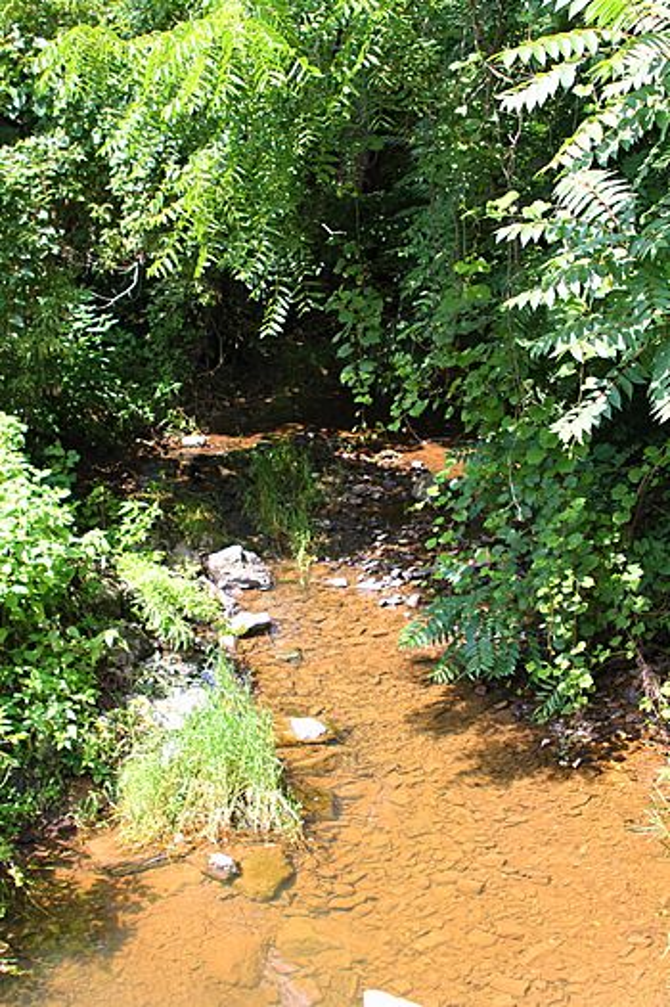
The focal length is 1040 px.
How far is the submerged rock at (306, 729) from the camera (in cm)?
428.5
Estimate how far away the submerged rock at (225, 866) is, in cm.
348.4
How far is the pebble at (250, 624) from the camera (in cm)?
512.1
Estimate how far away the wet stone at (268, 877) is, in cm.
347.5
